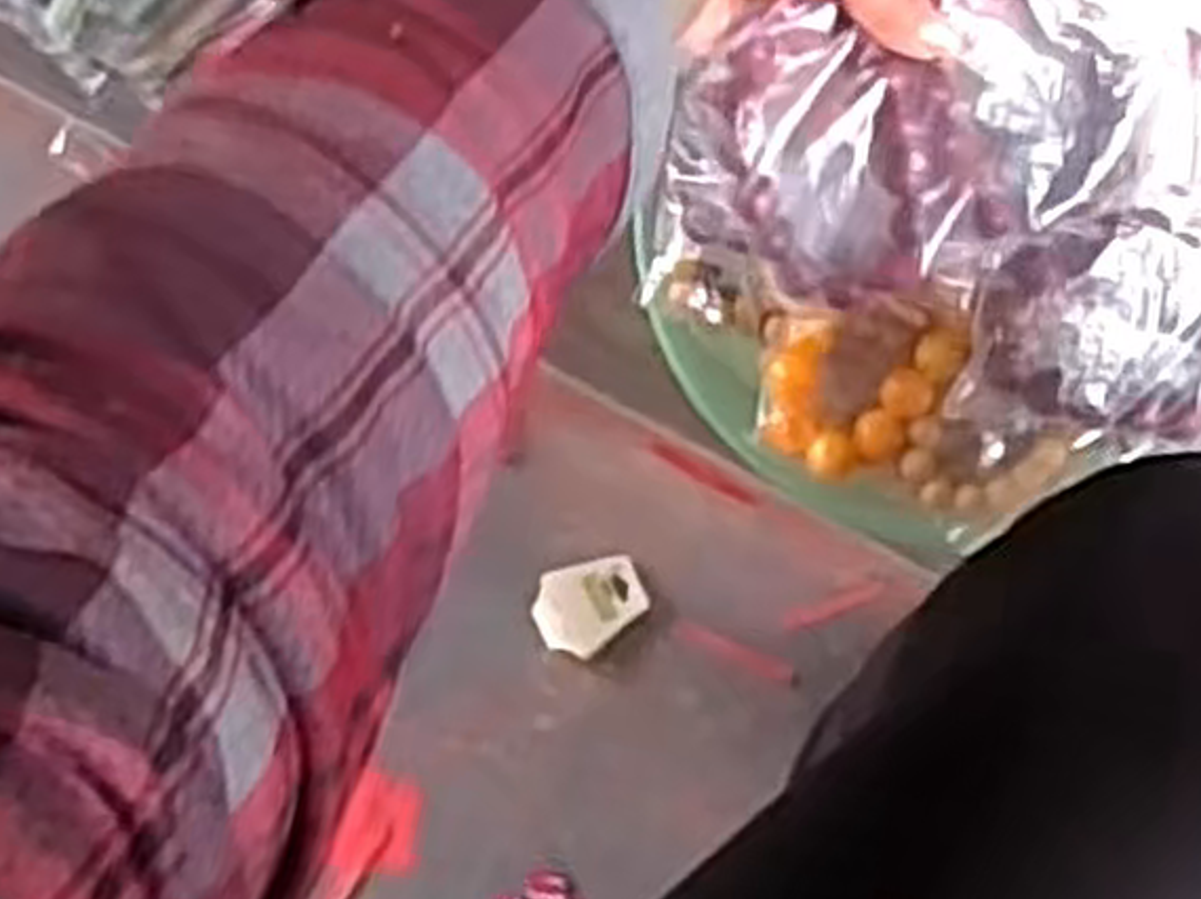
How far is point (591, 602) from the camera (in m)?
0.79
